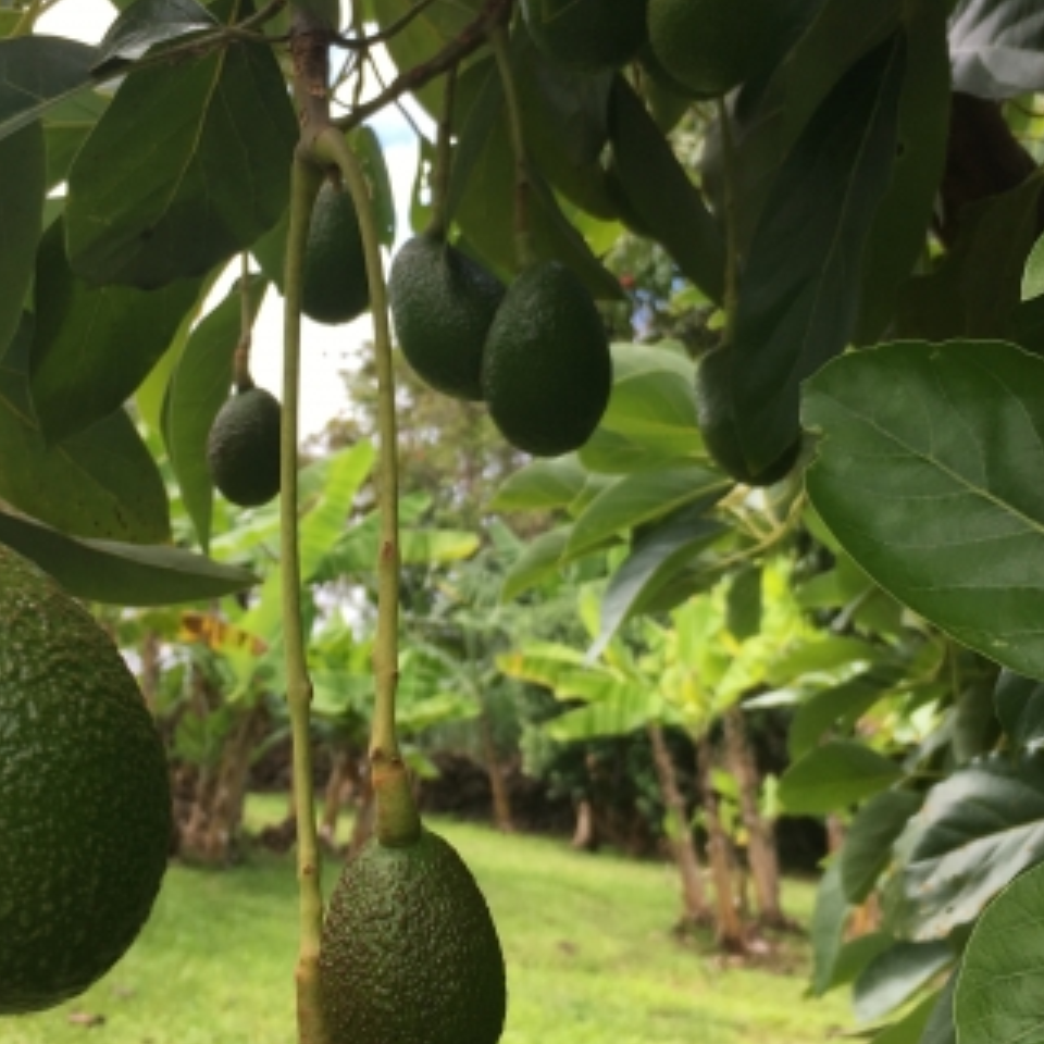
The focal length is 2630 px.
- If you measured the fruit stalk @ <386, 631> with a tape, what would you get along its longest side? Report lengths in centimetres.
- around 17.6 centimeters
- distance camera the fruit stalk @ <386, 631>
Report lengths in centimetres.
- around 62.4 centimeters
